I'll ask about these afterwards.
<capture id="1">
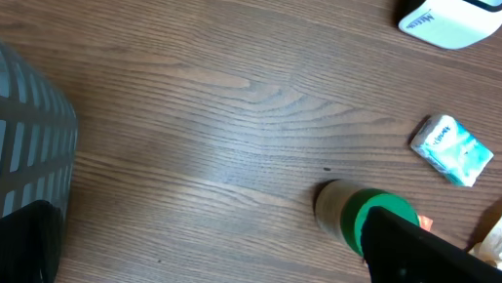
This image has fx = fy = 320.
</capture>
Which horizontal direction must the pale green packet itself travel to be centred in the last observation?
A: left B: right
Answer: A
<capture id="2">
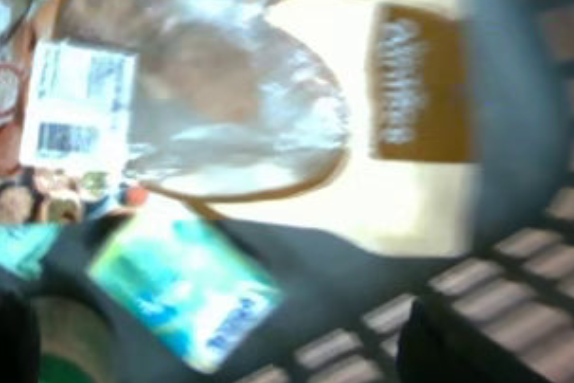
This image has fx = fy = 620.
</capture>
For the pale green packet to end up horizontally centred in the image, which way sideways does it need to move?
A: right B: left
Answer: A
